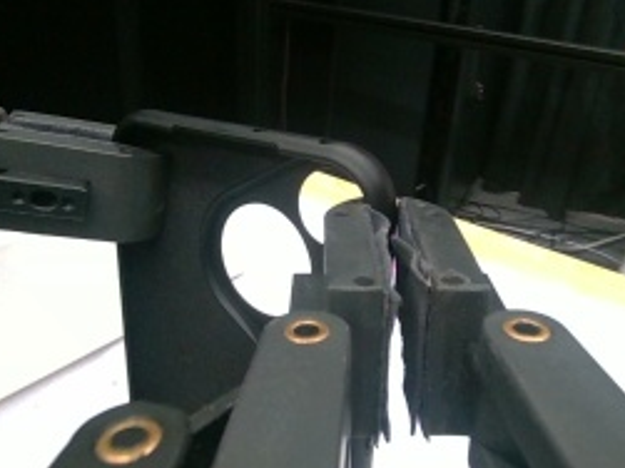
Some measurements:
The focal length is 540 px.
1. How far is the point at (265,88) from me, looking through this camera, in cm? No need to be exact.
136 centimeters
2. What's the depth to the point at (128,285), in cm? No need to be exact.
15 centimeters
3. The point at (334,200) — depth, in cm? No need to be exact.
56 centimeters
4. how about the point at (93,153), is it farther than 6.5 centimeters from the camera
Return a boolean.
true
